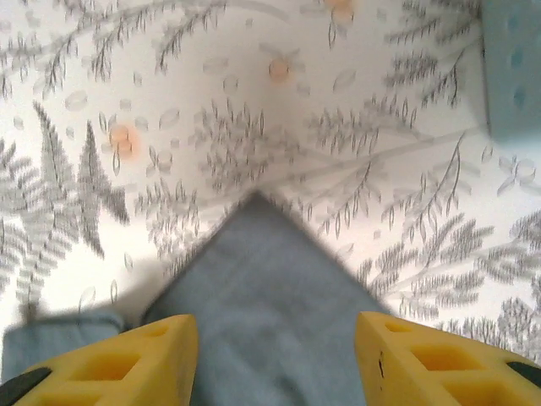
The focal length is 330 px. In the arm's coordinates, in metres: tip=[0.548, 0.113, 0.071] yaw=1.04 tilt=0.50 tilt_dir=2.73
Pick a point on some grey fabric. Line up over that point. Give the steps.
Grey fabric: at (273, 304)
Going straight down, the gripper lands at: (282, 291)
Error right in the picture: about -0.005 m
Error up in the picture: about -0.006 m
Picture right, in the arm's axes = (cos(yaw), sin(yaw)) = (cos(1.04), sin(1.04)) = (0.506, 0.862)
Picture up, in the arm's axes = (-sin(yaw), cos(yaw)) = (-0.862, 0.506)
Move = error right * picture right + error up * picture up = -0.005 * (0.506, 0.862) + (-0.006) * (-0.862, 0.506) = (0.003, -0.007) m
New position = tip + move = (0.548, 0.113) + (0.003, -0.007) = (0.551, 0.106) m
Distance to move = sqrt(0.003^2 + (-0.007)^2) = 0.008 m
Already lined up (within 0.02 m)? 0.008 < 0.02, so yes
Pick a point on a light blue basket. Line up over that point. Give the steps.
Light blue basket: at (511, 21)
Going straight down, the gripper lands at: (282, 291)
Error right in the picture: about 0.097 m
Error up in the picture: about 0.111 m
Picture right, in the arm's axes = (cos(yaw), sin(yaw)) = (cos(1.04), sin(1.04)) = (0.506, 0.862)
Picture up, in the arm's axes = (-sin(yaw), cos(yaw)) = (-0.862, 0.506)
Move = error right * picture right + error up * picture up = 0.097 * (0.506, 0.862) + 0.111 * (-0.862, 0.506) = (-0.047, 0.140) m
New position = tip + move = (0.548, 0.113) + (-0.047, 0.140) = (0.501, 0.253) m
Distance to move = sqrt((-0.047)^2 + 0.140^2) = 0.148 m
Already lined up (within 0.02 m)? 0.148 >= 0.02, so no
